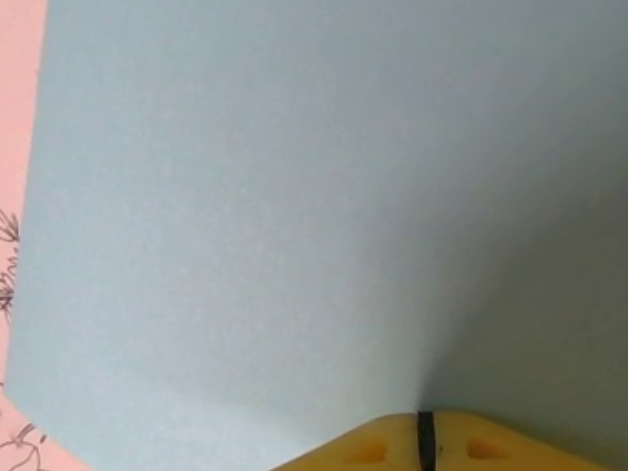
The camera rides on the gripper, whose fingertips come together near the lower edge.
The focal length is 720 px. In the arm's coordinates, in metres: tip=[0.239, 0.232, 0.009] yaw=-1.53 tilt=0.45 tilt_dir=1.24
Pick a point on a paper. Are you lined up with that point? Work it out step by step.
Paper: pixel (484, 77)
Going straight down, the gripper lands at: (430, 446)
Gap right in the picture ≈ 0.007 m
Gap up in the picture ≈ 0.049 m
Picture right, in the arm's axes = (cos(yaw), sin(yaw)) = (cos(-1.53), sin(-1.53)) = (0.041, -0.999)
Picture up, in the arm's axes = (-sin(yaw), cos(yaw)) = (0.999, 0.041)
Move = gap right · picture right + gap up · picture up = 0.007 · (0.041, -0.999) + 0.049 · (0.999, 0.041) = (0.049, -0.005) m
Goal = tip + move = (0.239, 0.232) + (0.049, -0.005) = (0.288, 0.227) m
Distance to move = √(0.049² + (-0.005)²) = 0.049 m
Lined up (within 0.02 m)? 0.049 ≥ 0.02, so no
